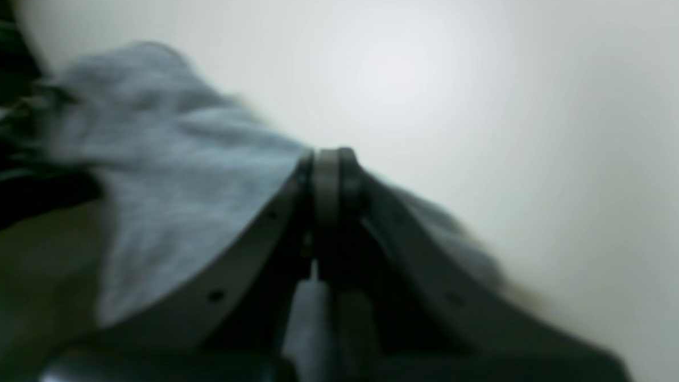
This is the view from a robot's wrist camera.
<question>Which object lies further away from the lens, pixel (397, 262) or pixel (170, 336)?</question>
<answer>pixel (397, 262)</answer>
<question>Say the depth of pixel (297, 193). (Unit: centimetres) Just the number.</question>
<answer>9.4</answer>
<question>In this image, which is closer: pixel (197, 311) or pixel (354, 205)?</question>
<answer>pixel (197, 311)</answer>
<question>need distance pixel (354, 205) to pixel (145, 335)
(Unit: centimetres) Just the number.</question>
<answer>6.0</answer>
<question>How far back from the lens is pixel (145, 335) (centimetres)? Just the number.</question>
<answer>4.8</answer>
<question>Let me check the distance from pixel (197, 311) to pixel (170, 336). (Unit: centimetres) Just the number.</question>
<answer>0.6</answer>
